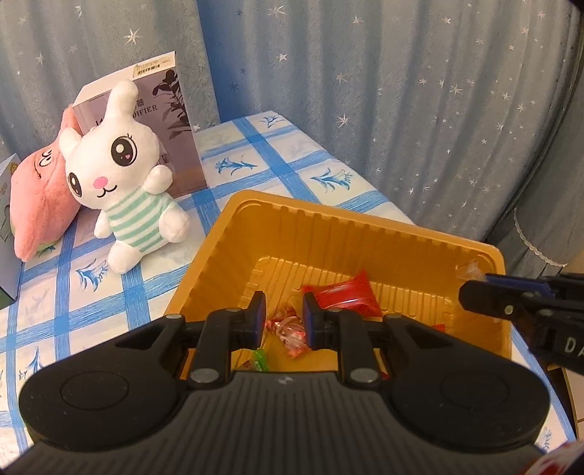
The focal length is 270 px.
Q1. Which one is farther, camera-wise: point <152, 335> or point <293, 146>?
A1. point <293, 146>

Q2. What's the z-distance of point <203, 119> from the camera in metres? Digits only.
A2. 0.502

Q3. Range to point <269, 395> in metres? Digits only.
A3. 0.053

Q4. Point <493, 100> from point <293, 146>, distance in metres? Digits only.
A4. 0.752

